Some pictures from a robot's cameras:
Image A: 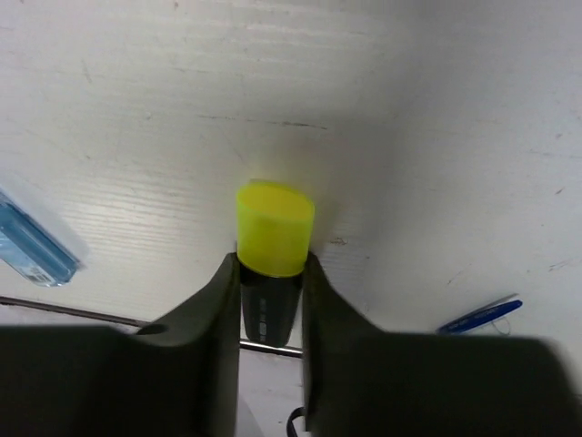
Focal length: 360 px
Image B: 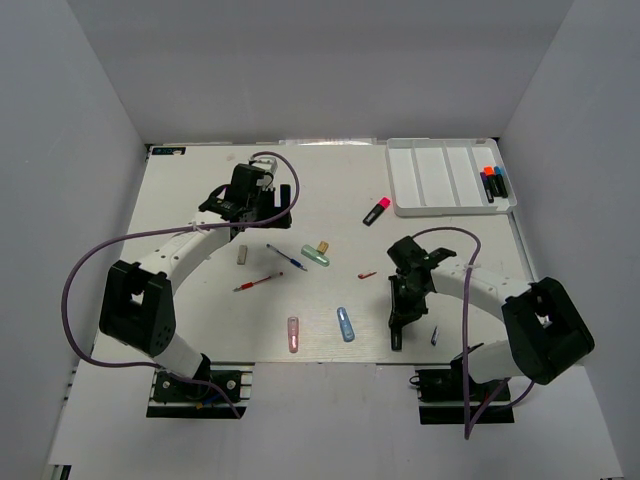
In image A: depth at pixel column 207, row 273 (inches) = 6.7
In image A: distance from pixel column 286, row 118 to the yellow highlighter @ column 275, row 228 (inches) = 1.4
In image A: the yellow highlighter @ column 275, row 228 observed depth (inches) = 4.7
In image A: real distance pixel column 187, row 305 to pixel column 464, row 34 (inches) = 3.6
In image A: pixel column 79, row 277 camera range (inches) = 7.7
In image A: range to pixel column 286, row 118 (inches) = 4.0
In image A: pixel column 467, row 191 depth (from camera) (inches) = 4.3
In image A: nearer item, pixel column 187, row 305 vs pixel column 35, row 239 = pixel column 187, row 305
